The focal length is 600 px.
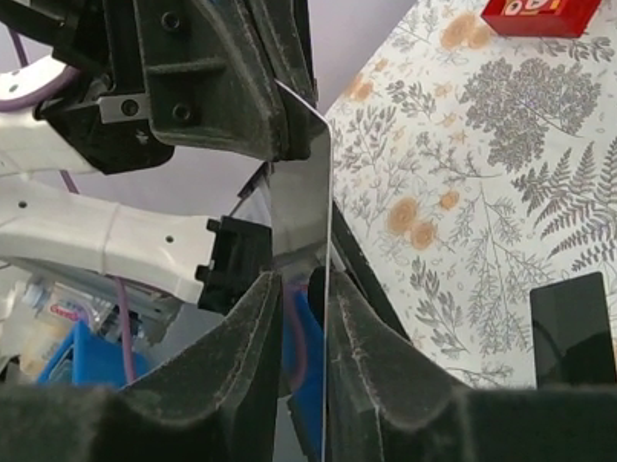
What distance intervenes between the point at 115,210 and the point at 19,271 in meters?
0.48

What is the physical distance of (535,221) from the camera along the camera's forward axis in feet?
1.50

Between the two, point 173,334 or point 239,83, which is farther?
point 173,334

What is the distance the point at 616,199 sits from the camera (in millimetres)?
412

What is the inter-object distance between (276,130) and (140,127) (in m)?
0.20

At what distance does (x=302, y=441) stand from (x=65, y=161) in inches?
13.20

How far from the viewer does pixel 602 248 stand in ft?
1.33

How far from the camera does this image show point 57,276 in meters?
0.84

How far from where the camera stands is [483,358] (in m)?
0.44

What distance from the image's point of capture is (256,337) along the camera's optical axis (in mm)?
100

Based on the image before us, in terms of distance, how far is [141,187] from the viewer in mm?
811

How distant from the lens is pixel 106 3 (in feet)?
0.67

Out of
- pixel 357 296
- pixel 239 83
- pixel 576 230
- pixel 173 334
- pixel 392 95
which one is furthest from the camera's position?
pixel 173 334

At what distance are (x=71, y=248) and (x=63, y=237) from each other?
0.42 inches

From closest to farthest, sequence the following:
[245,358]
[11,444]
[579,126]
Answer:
[11,444]
[245,358]
[579,126]

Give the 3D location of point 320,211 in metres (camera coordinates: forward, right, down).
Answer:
(0.144, 0.003, -0.005)

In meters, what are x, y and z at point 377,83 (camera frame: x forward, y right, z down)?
(0.721, 0.083, -0.179)

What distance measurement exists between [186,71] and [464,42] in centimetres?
50.6

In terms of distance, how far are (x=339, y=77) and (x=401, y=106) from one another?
0.16m

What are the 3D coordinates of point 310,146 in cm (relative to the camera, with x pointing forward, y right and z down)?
(14.3, 0.0, -2.0)

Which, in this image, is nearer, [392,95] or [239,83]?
[239,83]

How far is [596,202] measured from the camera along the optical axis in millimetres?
423
